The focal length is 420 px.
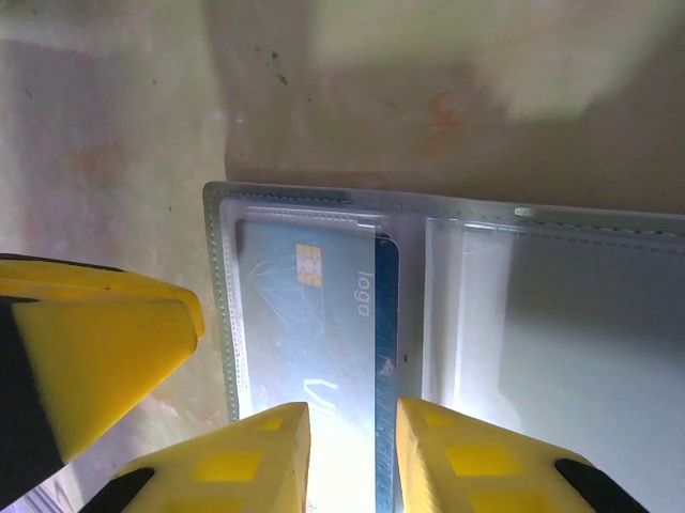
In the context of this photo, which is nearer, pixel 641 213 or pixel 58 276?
pixel 641 213

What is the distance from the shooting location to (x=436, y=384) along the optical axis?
0.327 ft

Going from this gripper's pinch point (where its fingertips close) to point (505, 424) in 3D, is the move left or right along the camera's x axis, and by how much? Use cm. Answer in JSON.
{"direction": "right", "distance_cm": 3.4}

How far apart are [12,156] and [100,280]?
0.672 feet

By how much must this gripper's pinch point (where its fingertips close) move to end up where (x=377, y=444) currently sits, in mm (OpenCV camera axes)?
(7, 14, 19)

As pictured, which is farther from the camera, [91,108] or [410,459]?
[91,108]

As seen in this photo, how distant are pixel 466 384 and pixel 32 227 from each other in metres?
0.293

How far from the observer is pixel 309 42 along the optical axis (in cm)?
11.0

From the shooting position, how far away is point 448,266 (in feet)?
0.299

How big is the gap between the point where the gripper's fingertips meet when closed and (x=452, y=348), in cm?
2.8

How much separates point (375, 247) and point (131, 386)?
0.065 metres

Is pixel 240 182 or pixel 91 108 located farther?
pixel 91 108

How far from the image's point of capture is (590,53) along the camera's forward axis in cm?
7.5

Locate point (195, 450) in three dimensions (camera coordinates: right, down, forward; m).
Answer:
(-0.025, 0.032, 0.069)

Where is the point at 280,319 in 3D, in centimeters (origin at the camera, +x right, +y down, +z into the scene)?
(-1.9, 1.8, 12.2)

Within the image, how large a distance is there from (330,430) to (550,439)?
6.0 centimetres

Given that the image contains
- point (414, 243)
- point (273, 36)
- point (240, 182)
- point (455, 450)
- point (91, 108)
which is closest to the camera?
point (455, 450)

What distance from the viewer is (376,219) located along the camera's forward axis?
0.096m

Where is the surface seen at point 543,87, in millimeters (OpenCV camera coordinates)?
(38, -33, 80)

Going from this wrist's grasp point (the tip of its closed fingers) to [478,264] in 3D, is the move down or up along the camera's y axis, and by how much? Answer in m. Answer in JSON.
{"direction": "up", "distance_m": 0.035}

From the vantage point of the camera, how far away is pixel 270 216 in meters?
0.115

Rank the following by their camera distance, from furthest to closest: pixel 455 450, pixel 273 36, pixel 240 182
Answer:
pixel 240 182
pixel 273 36
pixel 455 450

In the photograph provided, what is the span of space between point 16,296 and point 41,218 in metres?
0.208

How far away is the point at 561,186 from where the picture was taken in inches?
3.24

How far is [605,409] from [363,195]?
0.233 feet

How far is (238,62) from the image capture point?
12.7cm

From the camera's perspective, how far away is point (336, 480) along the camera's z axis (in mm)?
126
